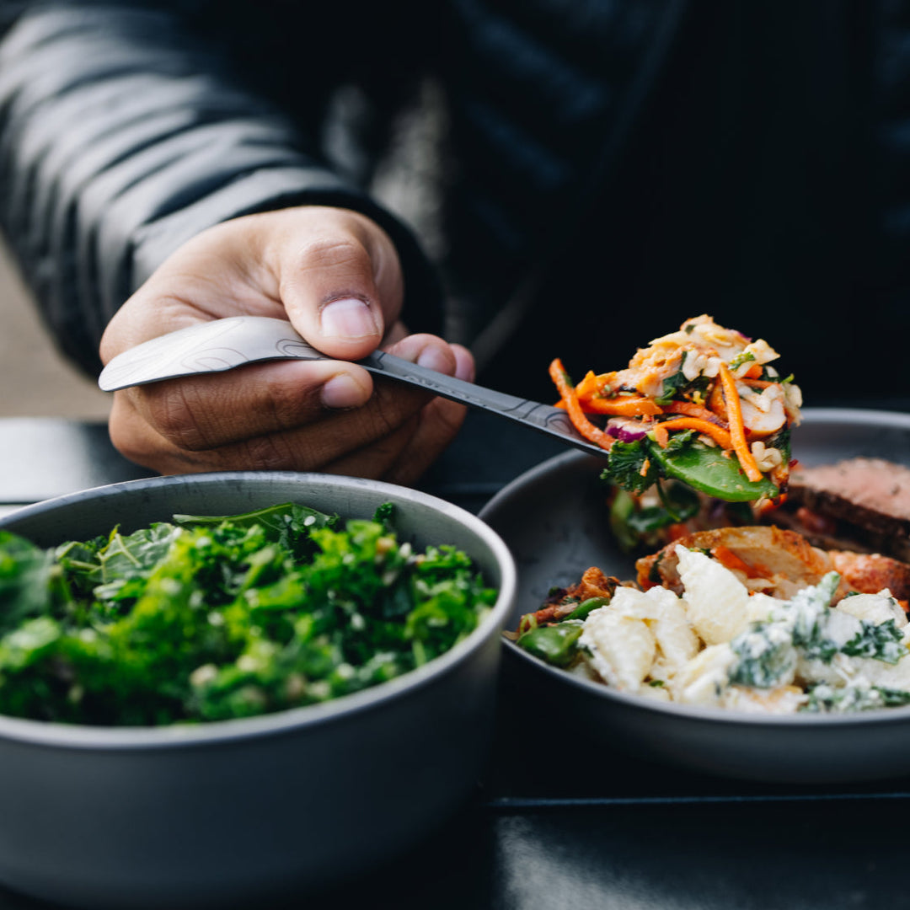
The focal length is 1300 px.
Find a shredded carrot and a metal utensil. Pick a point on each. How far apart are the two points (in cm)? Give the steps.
Shredded carrot: pixel (737, 425), depth ≈ 34.7 cm
Metal utensil: pixel (287, 345), depth ≈ 36.2 cm
Difference in the image plane ≈ 12.4 cm
Depth difference = 36.2 - 34.7 = 1.5 cm
Distance = √(difference in the image plane² + depth difference²) = √(12.4² + 1.5²) = 12.5 cm
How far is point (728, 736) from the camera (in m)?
0.279
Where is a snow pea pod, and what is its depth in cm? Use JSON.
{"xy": [711, 473], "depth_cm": 34.7}
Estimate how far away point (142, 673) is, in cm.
25.5
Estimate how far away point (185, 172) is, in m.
0.471
